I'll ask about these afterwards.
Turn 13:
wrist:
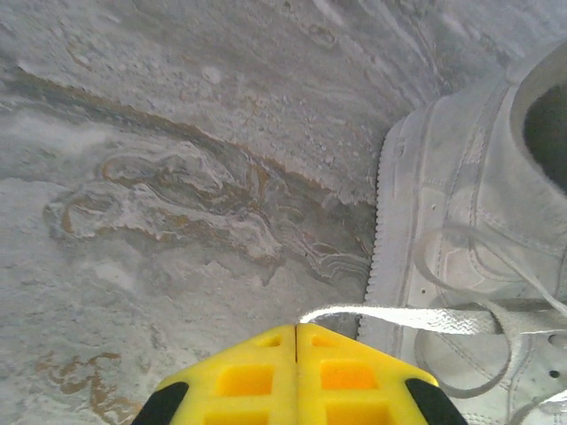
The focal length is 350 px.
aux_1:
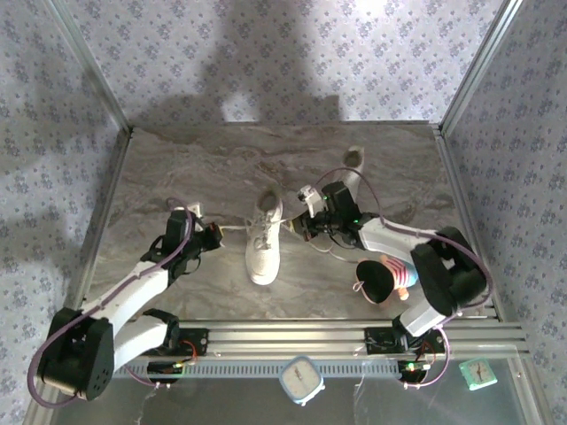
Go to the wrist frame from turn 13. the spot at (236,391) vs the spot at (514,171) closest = spot at (236,391)
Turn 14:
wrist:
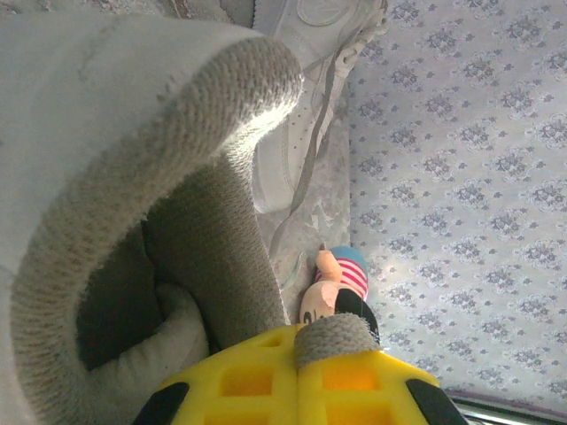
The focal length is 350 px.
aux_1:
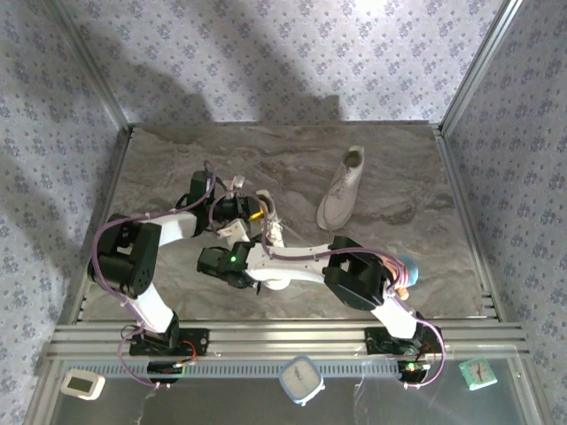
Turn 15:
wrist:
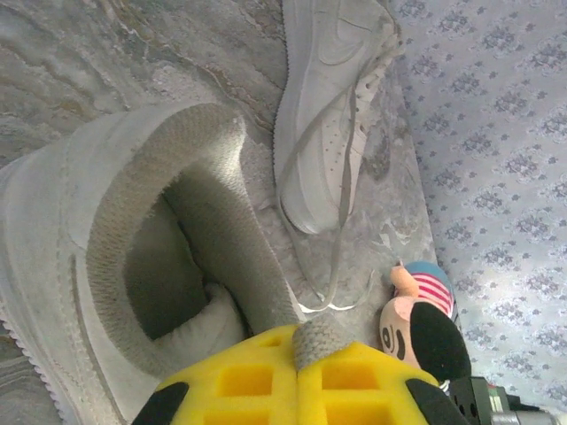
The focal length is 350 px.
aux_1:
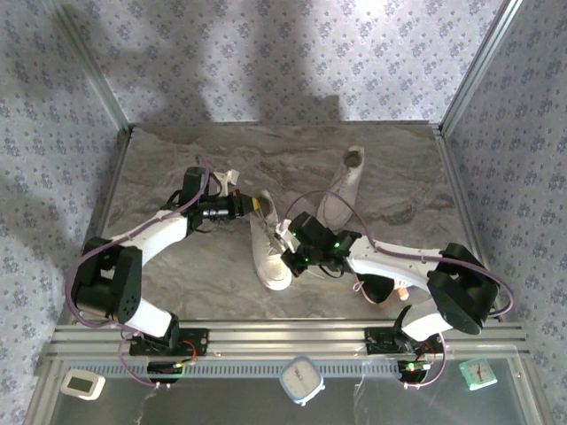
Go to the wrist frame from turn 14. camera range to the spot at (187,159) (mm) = 44
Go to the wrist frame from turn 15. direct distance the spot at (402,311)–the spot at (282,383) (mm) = 350
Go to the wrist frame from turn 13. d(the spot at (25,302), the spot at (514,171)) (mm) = 203
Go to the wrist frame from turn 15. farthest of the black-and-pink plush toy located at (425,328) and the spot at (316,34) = black-and-pink plush toy located at (425,328)
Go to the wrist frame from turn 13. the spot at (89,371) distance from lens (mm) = 132
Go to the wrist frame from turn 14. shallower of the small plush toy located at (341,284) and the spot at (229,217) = spot at (229,217)
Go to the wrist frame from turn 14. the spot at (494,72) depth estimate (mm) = 619
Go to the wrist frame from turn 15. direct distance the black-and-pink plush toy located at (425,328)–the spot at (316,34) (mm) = 321
